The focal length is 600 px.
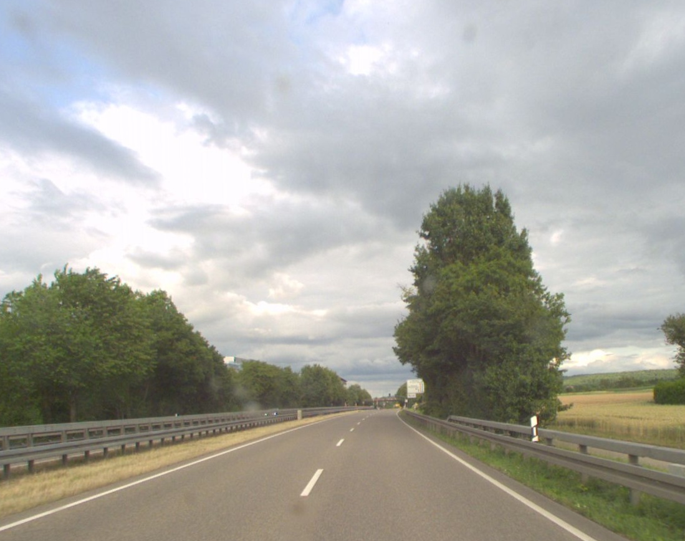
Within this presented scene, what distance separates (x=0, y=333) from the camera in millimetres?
38658

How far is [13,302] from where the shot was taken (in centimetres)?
3584

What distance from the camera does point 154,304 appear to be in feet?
180

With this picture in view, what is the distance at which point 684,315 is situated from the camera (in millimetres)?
66546

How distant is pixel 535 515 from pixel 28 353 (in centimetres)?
3573

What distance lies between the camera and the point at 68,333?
38.7 meters

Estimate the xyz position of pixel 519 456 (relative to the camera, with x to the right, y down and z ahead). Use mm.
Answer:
(4385, 4518, 14306)

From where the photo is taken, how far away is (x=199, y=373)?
60.8 metres

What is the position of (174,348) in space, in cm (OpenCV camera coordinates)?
(-1551, 722, 5561)

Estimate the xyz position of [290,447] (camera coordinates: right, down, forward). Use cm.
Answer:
(-180, 594, 1983)

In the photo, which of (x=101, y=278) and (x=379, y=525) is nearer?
(x=379, y=525)

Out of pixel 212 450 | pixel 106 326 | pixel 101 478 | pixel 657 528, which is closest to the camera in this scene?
pixel 657 528

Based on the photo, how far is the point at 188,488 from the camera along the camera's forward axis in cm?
1041

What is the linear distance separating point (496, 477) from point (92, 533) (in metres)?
7.56

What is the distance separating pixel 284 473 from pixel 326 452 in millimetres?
5940

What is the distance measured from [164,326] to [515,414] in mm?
38039

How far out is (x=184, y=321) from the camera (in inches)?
2165

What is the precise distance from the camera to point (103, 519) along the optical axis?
24.7 ft

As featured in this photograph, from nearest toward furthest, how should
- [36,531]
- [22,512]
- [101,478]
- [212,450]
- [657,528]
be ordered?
1. [657,528]
2. [36,531]
3. [22,512]
4. [101,478]
5. [212,450]

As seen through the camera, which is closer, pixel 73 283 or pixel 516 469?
pixel 516 469

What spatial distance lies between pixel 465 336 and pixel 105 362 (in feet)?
80.9

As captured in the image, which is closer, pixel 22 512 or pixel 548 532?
pixel 548 532

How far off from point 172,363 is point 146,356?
496 inches
